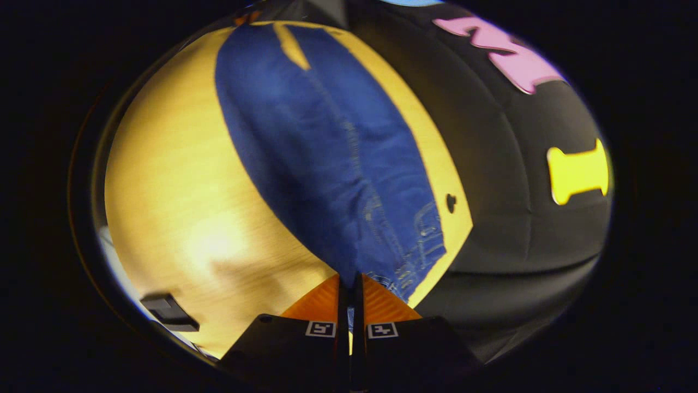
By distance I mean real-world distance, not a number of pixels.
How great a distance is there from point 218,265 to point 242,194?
0.084 m

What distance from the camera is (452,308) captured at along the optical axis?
376 mm

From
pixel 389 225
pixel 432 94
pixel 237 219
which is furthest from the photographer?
pixel 432 94

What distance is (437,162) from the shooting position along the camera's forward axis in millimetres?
407

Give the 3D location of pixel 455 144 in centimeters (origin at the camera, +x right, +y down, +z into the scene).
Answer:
(31.8, -19.5, 43.9)

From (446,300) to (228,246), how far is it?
0.603 meters

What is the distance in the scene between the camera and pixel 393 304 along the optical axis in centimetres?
8.6

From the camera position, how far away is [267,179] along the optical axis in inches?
6.40

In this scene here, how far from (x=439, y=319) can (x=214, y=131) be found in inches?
10.14

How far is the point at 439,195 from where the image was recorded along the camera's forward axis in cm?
37.8

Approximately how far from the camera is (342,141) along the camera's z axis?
216 mm

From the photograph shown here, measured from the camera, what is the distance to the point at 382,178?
9.73 inches

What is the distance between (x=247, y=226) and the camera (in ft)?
0.482

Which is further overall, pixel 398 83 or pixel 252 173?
pixel 398 83

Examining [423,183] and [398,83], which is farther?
[398,83]

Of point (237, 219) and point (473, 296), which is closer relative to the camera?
point (237, 219)

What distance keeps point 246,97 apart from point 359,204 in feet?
0.720

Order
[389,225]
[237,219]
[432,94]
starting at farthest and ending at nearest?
[432,94], [389,225], [237,219]

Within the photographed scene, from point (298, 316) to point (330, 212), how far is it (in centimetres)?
13.0

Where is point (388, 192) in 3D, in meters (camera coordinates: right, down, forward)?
(0.055, -0.013, 0.248)

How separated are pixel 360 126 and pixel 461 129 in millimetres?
357

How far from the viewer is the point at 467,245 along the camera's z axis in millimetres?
520

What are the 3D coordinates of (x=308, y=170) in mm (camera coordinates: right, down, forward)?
(-46, -38, 186)
